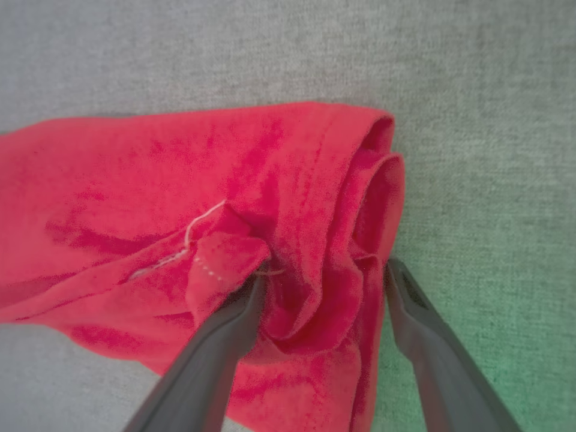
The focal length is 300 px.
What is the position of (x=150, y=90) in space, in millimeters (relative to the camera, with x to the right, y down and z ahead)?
(-58, -53, 131)

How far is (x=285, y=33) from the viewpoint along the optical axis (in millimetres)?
106

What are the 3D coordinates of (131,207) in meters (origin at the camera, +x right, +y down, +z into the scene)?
(-0.063, -0.003, 0.125)

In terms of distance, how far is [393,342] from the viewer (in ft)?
0.31

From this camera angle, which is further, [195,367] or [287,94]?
[287,94]

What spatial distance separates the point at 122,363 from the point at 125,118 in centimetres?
11.5

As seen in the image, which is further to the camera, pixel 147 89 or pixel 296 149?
pixel 147 89

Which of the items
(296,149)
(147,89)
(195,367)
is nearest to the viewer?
(195,367)

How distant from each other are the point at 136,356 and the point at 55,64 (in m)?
0.15

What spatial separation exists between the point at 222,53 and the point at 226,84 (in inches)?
0.50

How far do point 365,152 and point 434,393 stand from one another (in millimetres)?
63

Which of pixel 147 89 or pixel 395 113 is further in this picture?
pixel 147 89

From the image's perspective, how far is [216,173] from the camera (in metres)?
0.11

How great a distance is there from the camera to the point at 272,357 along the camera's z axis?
0.321ft

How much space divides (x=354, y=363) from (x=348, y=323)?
0.02 meters

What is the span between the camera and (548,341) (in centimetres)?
7.6

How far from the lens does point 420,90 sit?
0.09m

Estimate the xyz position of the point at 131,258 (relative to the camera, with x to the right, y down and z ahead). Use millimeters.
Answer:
(-60, 17, 121)

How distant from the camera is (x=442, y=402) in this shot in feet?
0.19

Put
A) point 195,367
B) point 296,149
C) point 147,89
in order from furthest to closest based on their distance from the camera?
1. point 147,89
2. point 296,149
3. point 195,367

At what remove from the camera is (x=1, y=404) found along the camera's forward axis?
0.21 metres

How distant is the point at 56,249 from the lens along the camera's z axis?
14.1cm

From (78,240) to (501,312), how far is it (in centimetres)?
16.6
